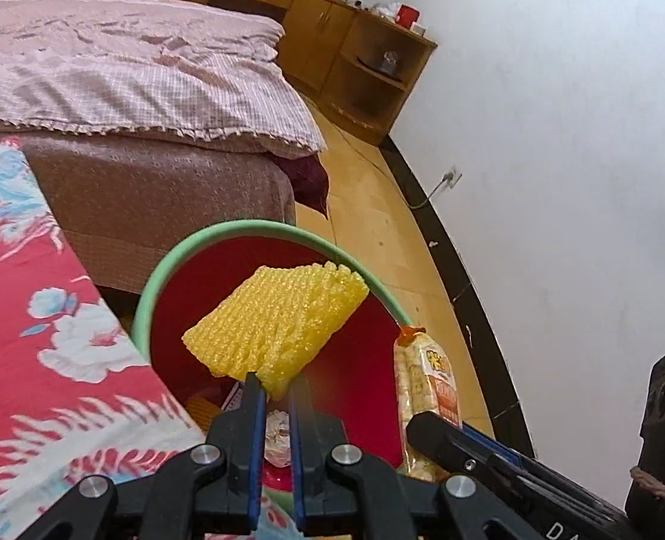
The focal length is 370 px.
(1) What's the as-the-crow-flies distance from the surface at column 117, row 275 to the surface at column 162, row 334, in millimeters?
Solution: 410 millimeters
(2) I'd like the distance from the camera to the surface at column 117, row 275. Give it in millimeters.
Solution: 576 millimeters
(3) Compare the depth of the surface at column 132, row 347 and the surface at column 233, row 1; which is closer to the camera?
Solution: the surface at column 132, row 347
